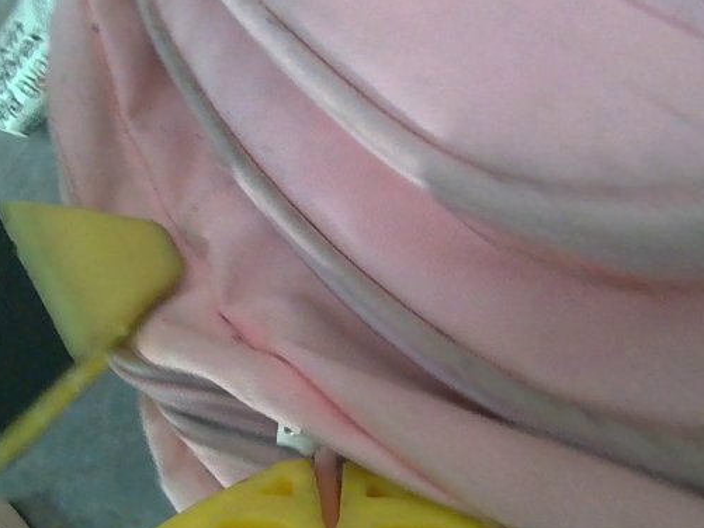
> Could you check if the surface at (135, 97) is closer to the camera than 29 centimeters?
Yes
> Which one is more in the foreground, the surface at (427, 510) or the surface at (328, 334)?
Closer: the surface at (427, 510)
> Depth check: which is nearer the camera, the surface at (103, 207) or the surface at (685, 509)?
Pretty sure it's the surface at (685, 509).
